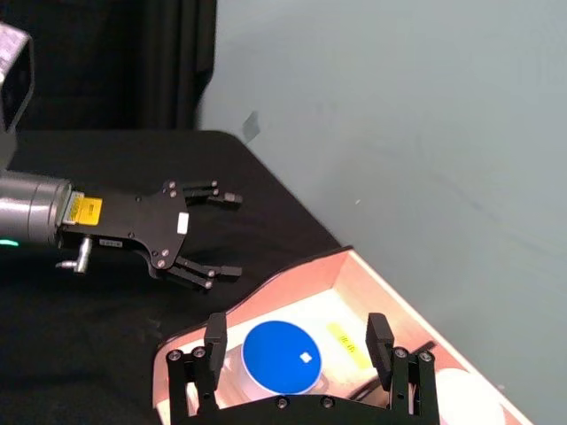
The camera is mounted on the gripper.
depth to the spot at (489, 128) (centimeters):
37.2
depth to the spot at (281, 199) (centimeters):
64.5
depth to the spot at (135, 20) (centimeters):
79.0
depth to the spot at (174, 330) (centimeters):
37.5
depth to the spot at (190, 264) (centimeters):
29.5
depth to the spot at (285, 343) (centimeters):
22.8
